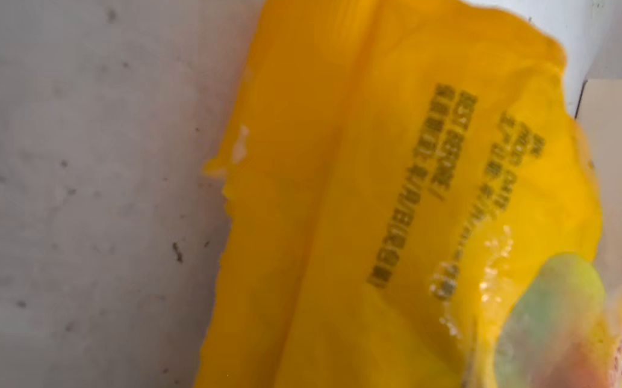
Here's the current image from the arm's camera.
Estimate how far from the lens the point at (171, 53) is. Use centimetres. 8.1 centimetres
The point at (437, 142) and the point at (27, 12): distance, in centimetres? 6.6 centimetres
i need the depth for the point at (418, 381)
Use centimetres. 6.3 centimetres
Camera distance of the point at (468, 104), in centimetres? 6.3 centimetres
I'm wondering how far the point at (171, 53) is from the point at (468, 104). Use centimetres. 5.6 centimetres
Estimate how far from the lens the point at (27, 12) is. Use centimetres. 6.6 centimetres
